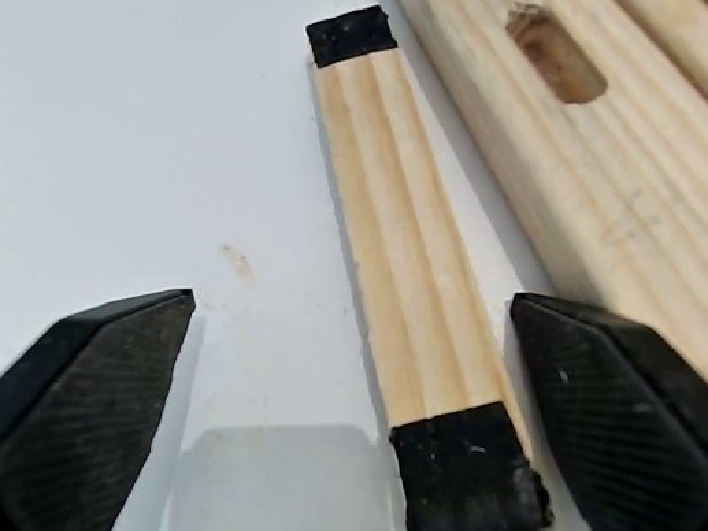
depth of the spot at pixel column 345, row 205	0.10 m
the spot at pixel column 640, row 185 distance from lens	0.09 m
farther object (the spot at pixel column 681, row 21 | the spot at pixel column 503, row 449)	the spot at pixel column 681, row 21
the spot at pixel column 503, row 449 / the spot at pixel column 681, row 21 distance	0.11 m
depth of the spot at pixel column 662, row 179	0.09 m
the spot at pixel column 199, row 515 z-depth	0.09 m
